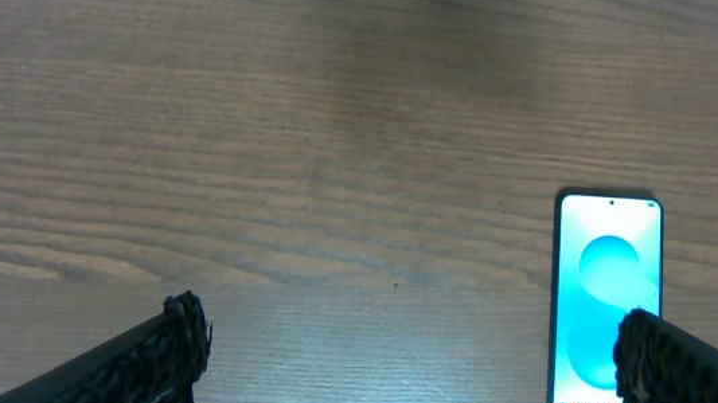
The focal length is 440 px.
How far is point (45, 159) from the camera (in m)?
0.280
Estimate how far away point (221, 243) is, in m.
0.284
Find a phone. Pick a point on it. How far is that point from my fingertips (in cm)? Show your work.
Where the fingertips would meet: pixel (407, 336), depth ≈ 9.5 cm
Phone: pixel (607, 253), depth ≈ 29.7 cm
Forward = object depth − fingertip depth = 29.7 − 9.5 = 20.2 cm
Right of the fingertips ≈ 13.4 cm
Down from the fingertips ≈ 1.5 cm
Straight-line distance = √(forward² + right² + down²) = √(20.2² + 13.4² + 1.5²) = 24.3 cm
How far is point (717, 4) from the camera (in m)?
0.331
